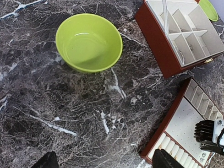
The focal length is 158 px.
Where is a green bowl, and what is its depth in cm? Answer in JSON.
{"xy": [89, 42], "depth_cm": 29.5}
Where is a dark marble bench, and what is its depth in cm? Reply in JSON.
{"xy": [14, 103], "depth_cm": 23.6}
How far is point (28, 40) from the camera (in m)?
0.279
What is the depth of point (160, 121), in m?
0.292
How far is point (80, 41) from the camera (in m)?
0.291
